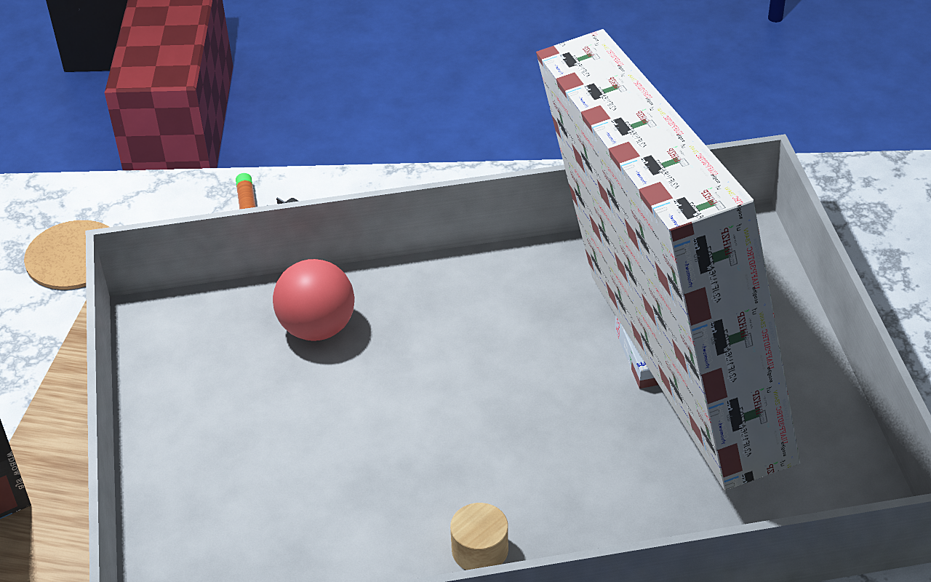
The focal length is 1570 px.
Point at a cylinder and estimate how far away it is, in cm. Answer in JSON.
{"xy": [479, 536], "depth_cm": 112.0}
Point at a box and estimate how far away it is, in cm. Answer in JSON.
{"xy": [673, 256], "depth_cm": 97.6}
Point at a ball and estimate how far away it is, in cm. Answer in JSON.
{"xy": [313, 300], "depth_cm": 125.5}
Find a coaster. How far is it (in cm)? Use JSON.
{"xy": [60, 254], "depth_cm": 138.2}
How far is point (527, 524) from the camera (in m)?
1.163
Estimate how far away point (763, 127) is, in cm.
275.8
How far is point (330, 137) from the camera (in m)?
2.770
